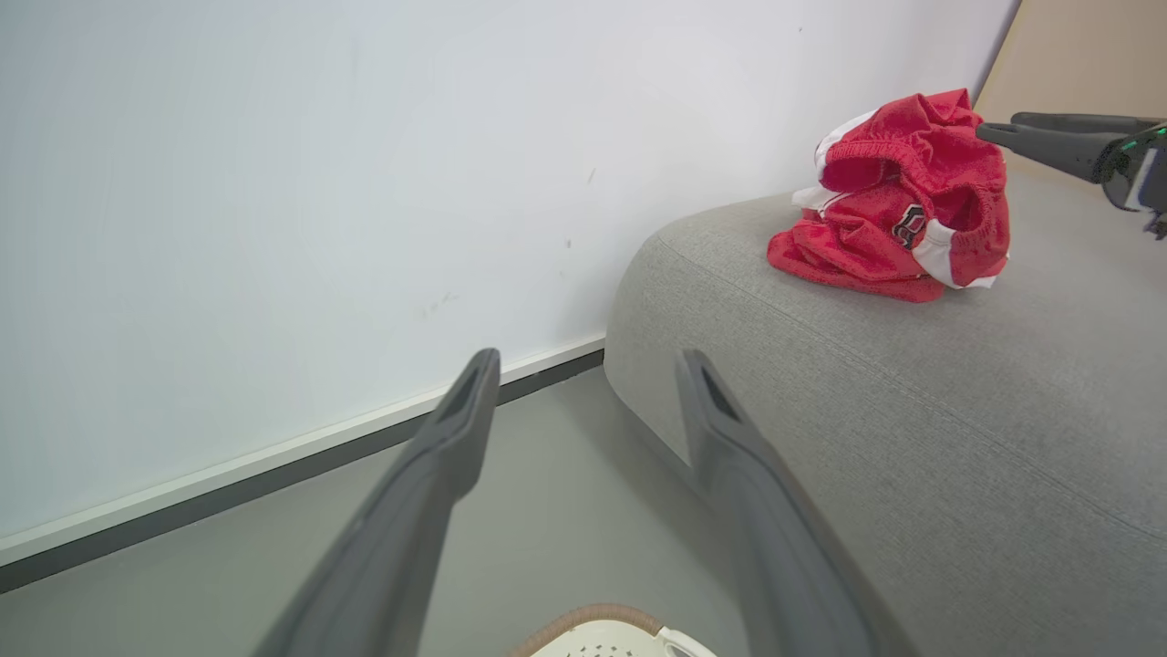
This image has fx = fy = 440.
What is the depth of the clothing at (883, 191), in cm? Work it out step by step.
Physical size ~ 16.1 cm
Edges: (876, 110), (894, 298)
Size in pixels = sqrt((894 - 876)**2 + (298 - 110)**2) = 189 px
Distance = focal length * physical size / size in pixels = 440 * 16.1 / 189 = 37.5 cm
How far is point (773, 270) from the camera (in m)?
0.436
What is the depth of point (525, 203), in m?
0.553
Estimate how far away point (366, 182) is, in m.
0.437
